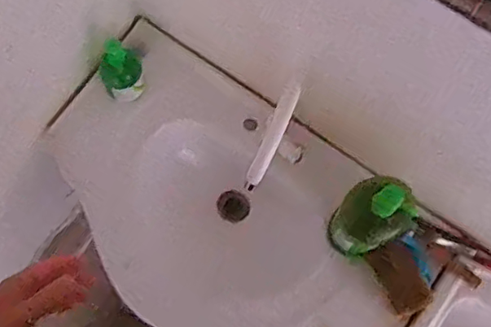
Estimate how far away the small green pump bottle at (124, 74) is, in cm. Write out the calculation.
Edge pixels: (119, 40), (119, 101)
True span ≈ 11.5 cm
Span in the image = 101 − 40 = 61 px
Focal length ≈ 540 px
Depth = focal length × true span ÷ span in the image = 540 × 11.5 ÷ 61 = 101.8 cm
